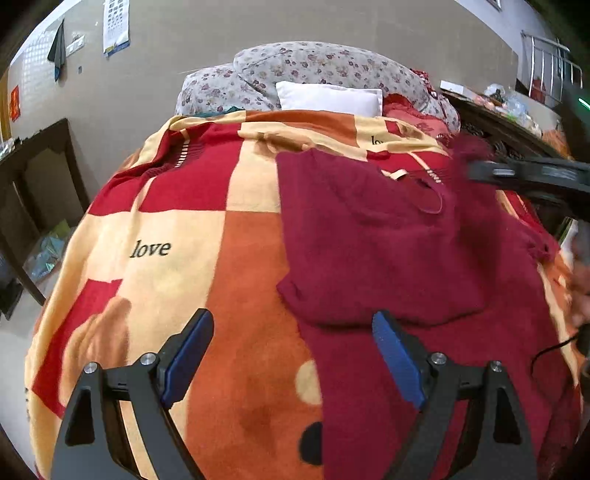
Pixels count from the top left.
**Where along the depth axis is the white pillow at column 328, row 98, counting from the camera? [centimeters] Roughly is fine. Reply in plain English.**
The camera is separated from the white pillow at column 328, row 98 by 68 centimeters.

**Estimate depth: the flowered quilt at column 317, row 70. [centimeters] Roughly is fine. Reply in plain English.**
In this image, the depth of the flowered quilt at column 317, row 70 is roughly 69 centimeters.

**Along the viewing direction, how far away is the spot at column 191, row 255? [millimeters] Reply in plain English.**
The distance between the lens and the spot at column 191, row 255 is 203 millimeters.

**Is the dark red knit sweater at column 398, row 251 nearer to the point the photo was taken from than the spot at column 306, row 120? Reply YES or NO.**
YES

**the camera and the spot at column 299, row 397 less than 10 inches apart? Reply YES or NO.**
YES

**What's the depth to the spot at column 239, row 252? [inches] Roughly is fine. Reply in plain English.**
Measured from the camera, the spot at column 239, row 252 is 8 inches away.

